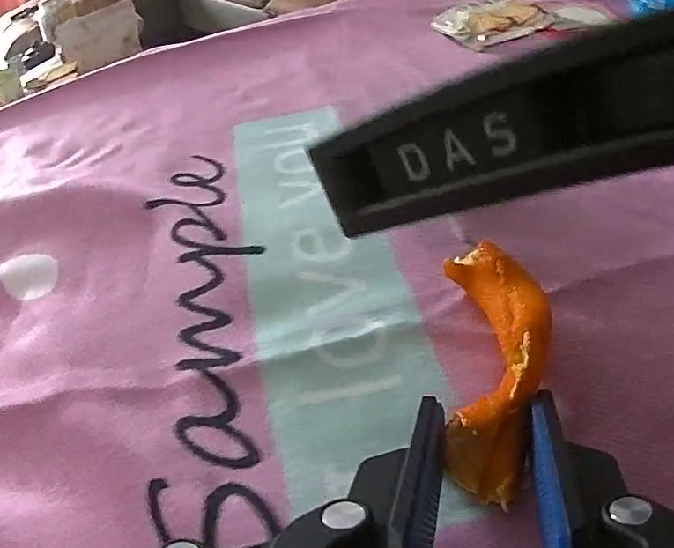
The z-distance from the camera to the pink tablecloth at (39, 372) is 16 cm.
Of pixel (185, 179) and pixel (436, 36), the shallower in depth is pixel (185, 179).
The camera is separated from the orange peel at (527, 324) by 13 cm.
